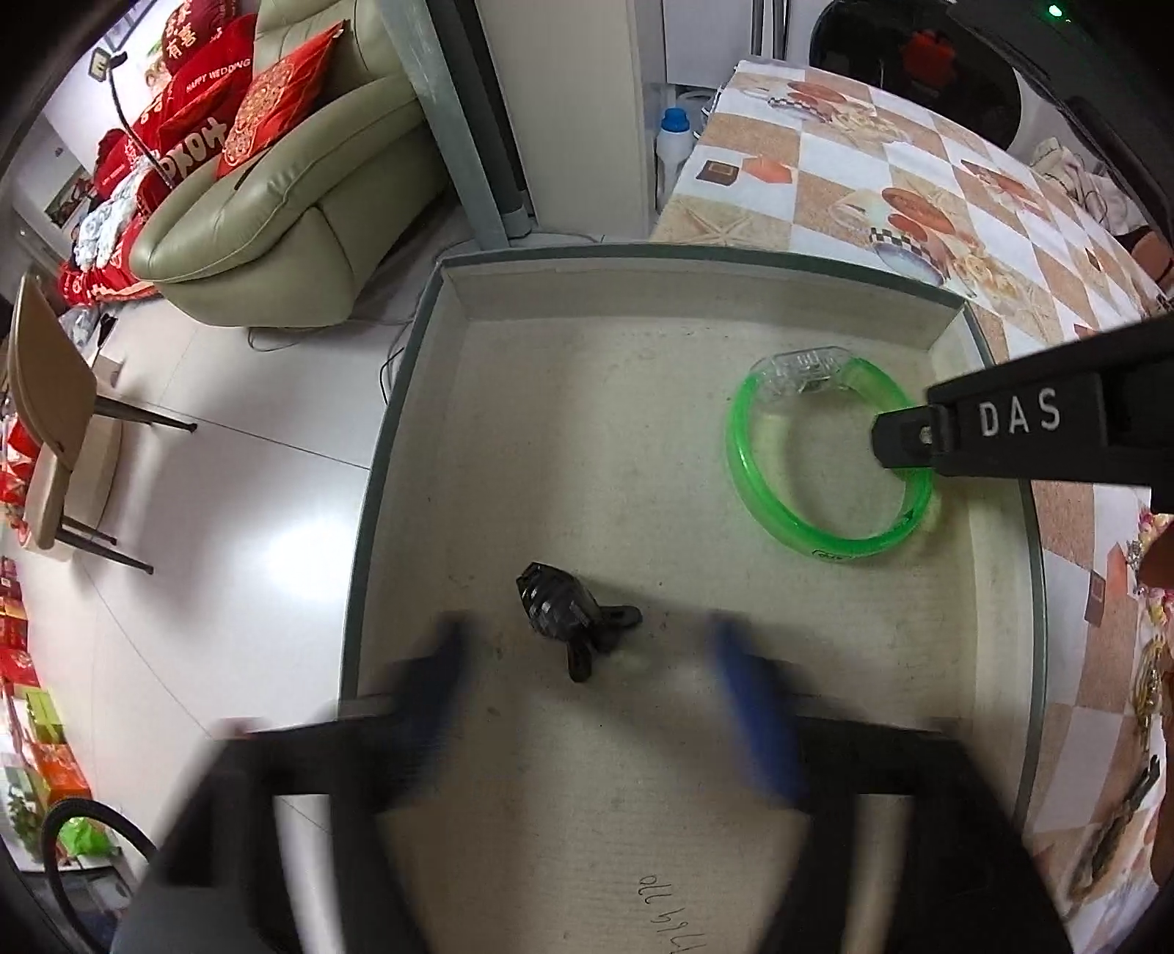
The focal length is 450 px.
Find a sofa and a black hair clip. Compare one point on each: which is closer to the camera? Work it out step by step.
Sofa: at (294, 221), depth ~ 50.3 cm
Black hair clip: at (562, 610), depth ~ 11.9 cm
Compare the depths: 11.9 < 50.3
Answer: black hair clip
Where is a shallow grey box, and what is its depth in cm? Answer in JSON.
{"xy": [661, 257], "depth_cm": 14.1}
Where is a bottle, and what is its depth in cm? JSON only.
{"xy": [672, 147], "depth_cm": 75.9}
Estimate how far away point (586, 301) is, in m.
0.162
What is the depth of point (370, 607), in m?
0.114
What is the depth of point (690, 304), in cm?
15.9
